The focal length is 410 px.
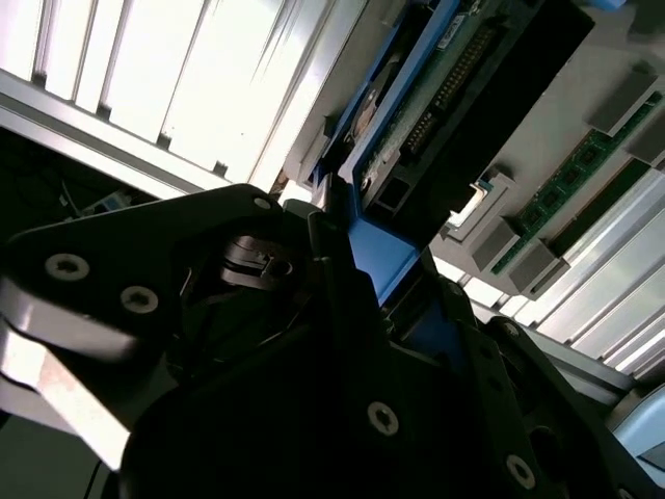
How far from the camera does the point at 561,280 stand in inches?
12.61

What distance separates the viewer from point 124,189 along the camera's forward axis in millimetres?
1180

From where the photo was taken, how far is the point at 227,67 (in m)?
0.246

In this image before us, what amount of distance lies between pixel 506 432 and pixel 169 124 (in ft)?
0.852

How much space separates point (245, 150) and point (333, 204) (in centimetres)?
15.9

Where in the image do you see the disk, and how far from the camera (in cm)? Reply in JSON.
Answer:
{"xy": [435, 95], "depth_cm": 11.0}

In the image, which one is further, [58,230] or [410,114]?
[410,114]

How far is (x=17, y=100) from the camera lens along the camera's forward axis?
0.843 ft

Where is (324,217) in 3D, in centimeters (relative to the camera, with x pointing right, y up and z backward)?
(-0.2, 0.9, -12.0)

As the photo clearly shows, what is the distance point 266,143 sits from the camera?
269 mm

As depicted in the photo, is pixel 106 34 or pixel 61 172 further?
pixel 61 172

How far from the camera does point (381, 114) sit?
0.485ft

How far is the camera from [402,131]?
0.402ft

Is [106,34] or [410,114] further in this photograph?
[106,34]

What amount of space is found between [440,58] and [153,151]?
0.702 feet

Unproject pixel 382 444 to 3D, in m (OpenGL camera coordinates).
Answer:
(0.008, -0.029, -0.060)

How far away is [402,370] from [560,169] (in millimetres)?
235

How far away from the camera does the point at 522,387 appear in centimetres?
10.4
